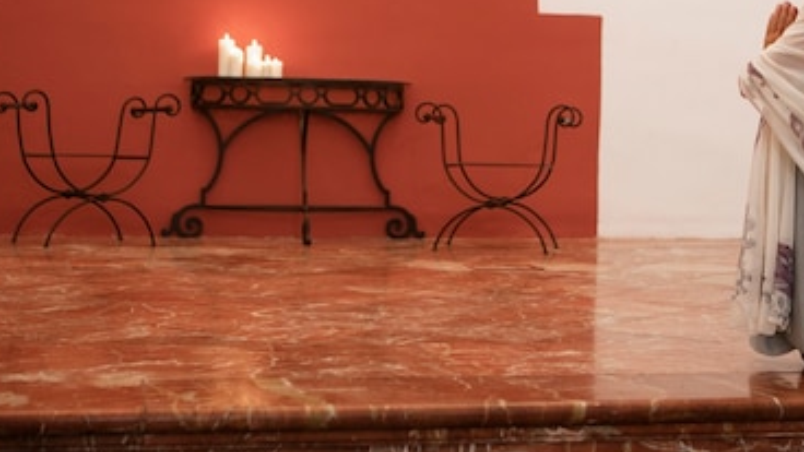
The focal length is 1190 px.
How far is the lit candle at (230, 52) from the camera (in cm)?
559.8
